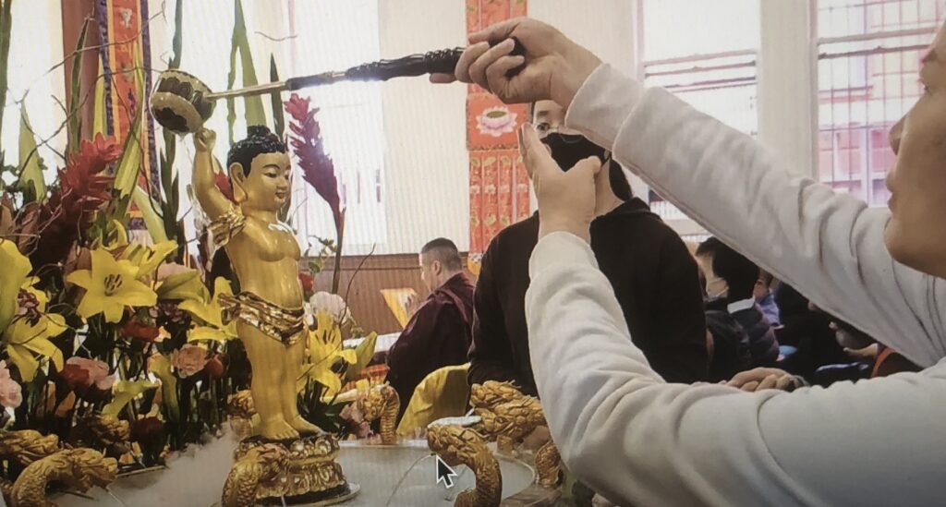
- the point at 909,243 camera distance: 1.92 metres
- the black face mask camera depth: 2.59 metres
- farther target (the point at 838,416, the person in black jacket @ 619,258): The person in black jacket @ 619,258
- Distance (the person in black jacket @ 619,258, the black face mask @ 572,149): 0.24 metres
